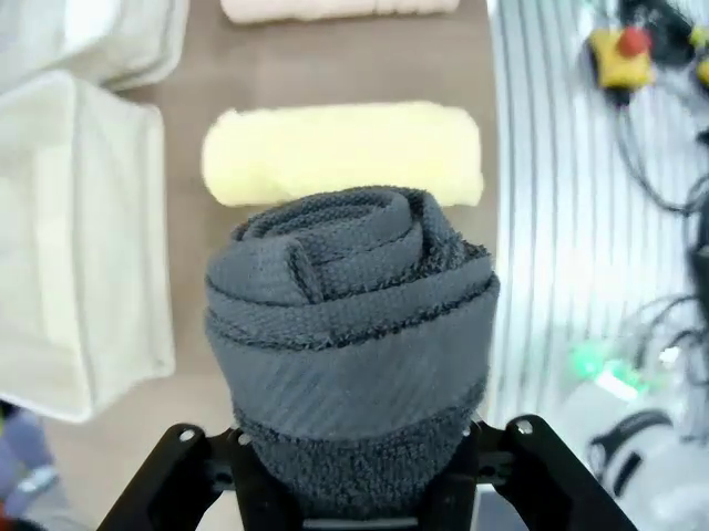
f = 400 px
**Question:** I'm trying to tell which is farther from the camera, the spot at (307, 376) or the yellow towel near (340, 154).
**Answer:** yellow towel near (340, 154)

**Question:** Of the spot at (285, 189) and the grey towel near (350, 344), which sits deeper in the scene?
**Answer:** spot at (285, 189)

**Question:** Depth difference? the spot at (688, 280) vs. the spot at (387, 394). Measure in millimetres.
**Answer:** 373

**Question:** How far would I have to move to get from the grey towel near (350, 344) to the yellow towel near (340, 154) in a straight line? Measure in millimetres.
**Answer:** 230

